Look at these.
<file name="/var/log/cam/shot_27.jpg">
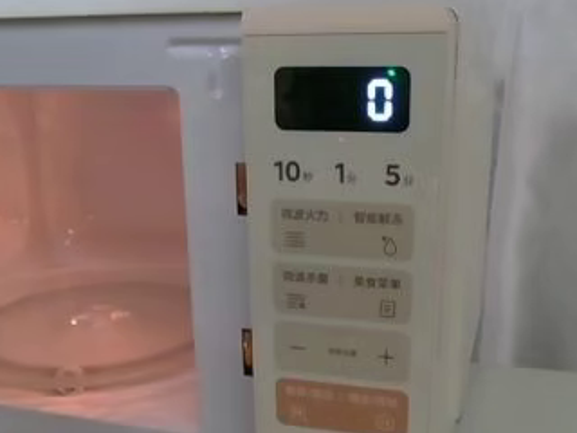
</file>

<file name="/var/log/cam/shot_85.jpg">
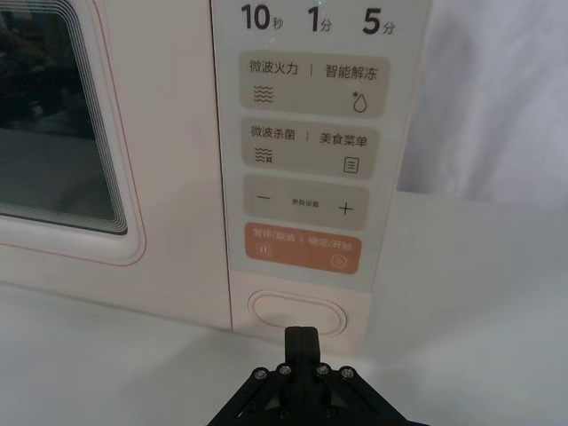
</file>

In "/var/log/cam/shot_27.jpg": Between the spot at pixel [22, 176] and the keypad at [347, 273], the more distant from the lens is the spot at pixel [22, 176].
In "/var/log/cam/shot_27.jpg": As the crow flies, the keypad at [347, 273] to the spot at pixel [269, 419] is 0.081 m.
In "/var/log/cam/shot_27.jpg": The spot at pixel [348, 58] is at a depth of 0.274 m.
